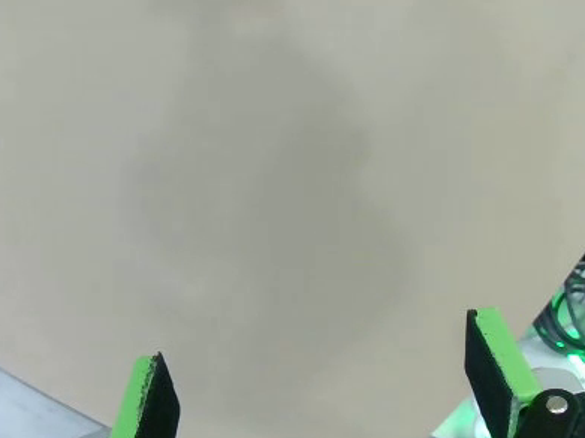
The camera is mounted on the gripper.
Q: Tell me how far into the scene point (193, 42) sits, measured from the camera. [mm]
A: Maybe 345 millimetres.
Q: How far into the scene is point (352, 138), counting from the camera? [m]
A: 0.377 metres.
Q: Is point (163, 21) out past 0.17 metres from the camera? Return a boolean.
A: true
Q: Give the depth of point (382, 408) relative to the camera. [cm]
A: I'd say 46.3 centimetres.
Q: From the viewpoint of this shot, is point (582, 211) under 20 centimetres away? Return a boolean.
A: false
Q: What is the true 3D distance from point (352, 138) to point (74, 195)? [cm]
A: About 20.5 centimetres.
